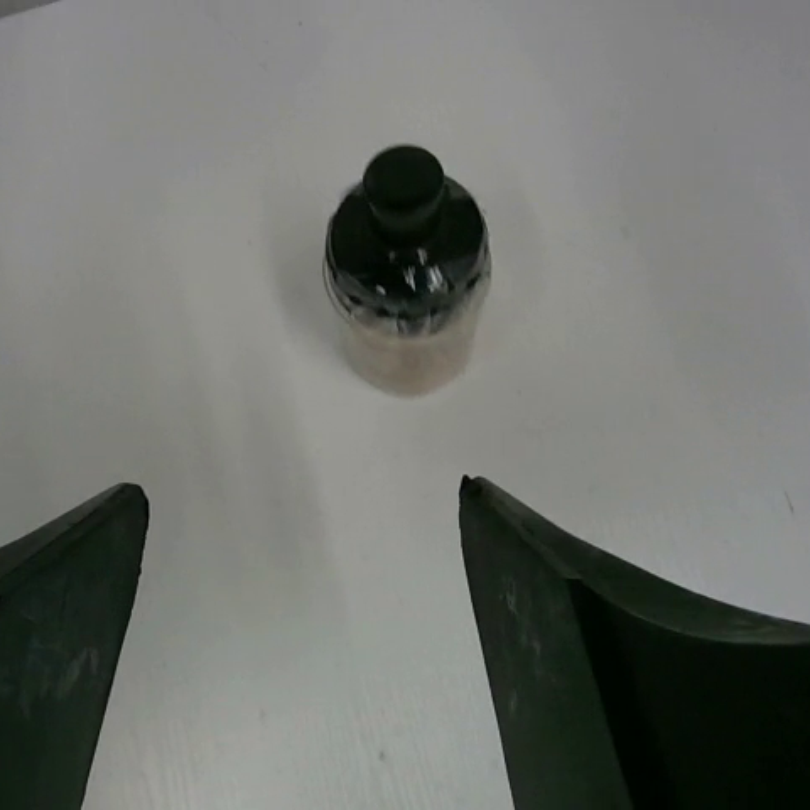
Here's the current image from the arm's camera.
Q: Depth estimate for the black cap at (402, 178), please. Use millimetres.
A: 201 millimetres from the camera.
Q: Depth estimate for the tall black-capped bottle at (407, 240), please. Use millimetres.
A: 216 millimetres from the camera.
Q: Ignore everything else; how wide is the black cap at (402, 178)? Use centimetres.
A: Roughly 2.3 centimetres.
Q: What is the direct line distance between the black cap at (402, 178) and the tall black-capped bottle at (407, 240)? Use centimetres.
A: Roughly 2.2 centimetres.
